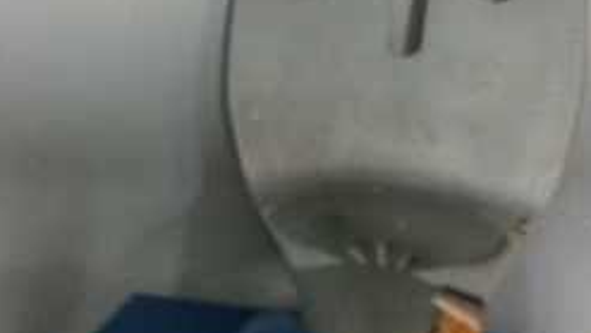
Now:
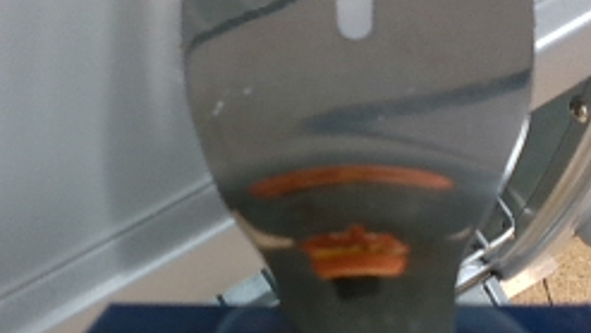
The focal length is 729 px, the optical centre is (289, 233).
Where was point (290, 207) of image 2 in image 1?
moved
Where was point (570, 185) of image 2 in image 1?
out of view
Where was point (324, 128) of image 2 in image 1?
moved
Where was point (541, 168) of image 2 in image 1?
out of view
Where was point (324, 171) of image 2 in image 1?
moved
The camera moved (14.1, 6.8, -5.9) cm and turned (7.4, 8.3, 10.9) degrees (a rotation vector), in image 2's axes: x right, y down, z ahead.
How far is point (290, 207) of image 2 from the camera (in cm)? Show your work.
Match in image 1: it moved, so can't triangulate
Estimated depth ≈ 9.3 cm
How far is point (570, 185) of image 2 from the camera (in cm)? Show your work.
Match in image 1: out of view, so can't triangulate
Estimated depth ≈ 24.6 cm
